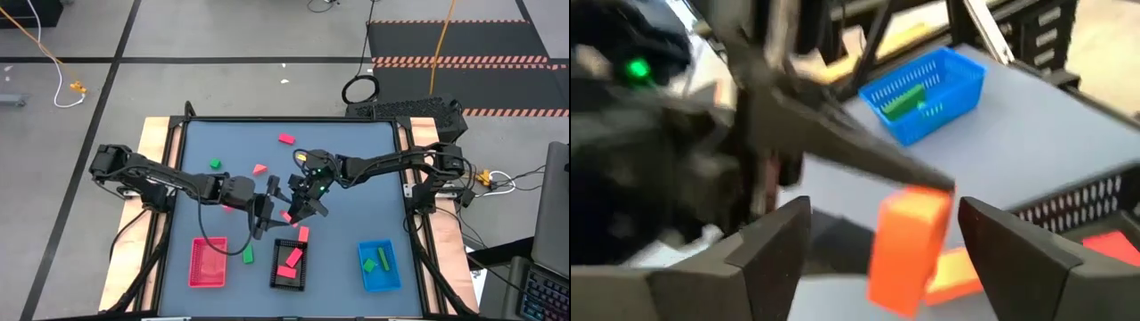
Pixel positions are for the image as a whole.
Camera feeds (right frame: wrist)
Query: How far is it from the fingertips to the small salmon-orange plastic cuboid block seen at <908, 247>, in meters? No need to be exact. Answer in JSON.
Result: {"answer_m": 0.02}
